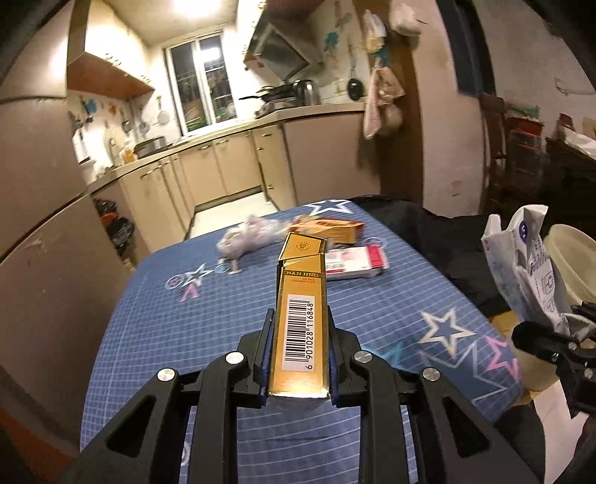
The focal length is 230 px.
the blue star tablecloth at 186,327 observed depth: 0.299 meters.
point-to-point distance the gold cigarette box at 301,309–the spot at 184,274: 0.400 meters.
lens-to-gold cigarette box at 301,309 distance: 0.095 meters.
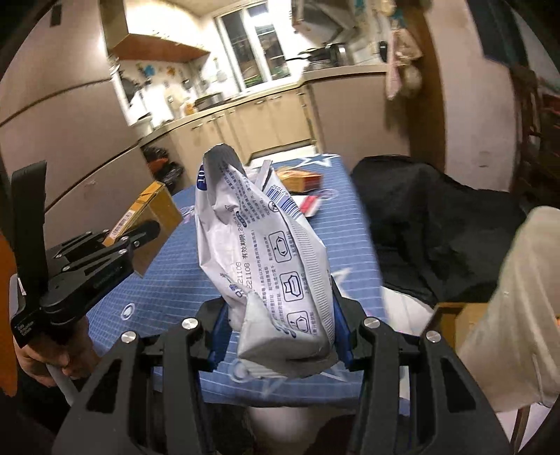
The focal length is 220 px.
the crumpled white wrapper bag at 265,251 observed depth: 0.096 meters.
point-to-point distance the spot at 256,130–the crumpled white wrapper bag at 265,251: 2.679 meters.
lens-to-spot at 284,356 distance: 0.080 meters.
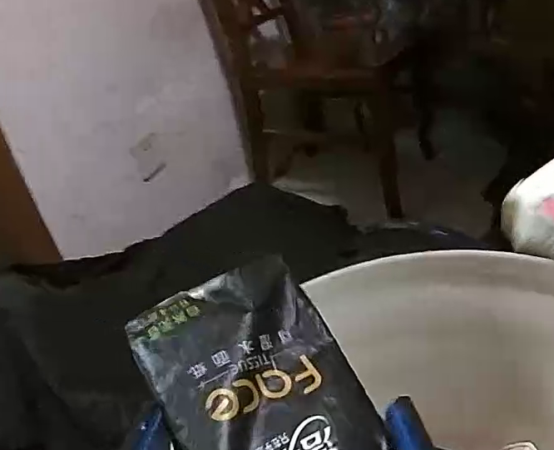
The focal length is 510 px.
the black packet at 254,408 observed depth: 0.105 meters.
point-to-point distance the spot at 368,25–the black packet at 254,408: 1.523 meters.
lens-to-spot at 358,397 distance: 0.107 meters.
